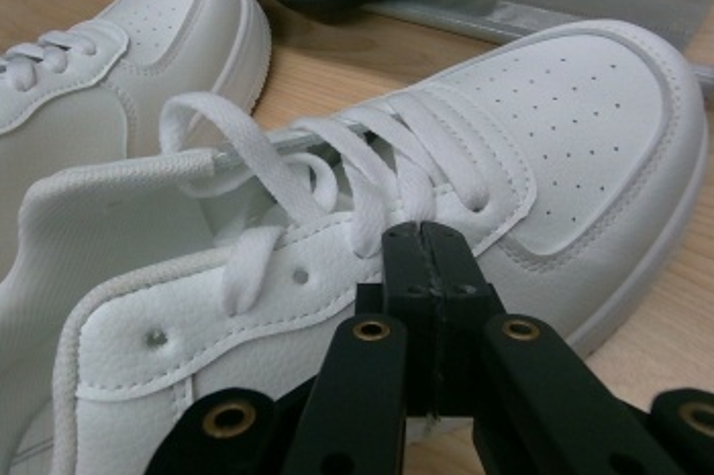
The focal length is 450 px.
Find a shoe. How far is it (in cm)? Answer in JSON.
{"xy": [537, 149], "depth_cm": 12.6}
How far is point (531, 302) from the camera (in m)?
0.115
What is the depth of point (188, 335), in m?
0.090
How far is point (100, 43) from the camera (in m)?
0.195
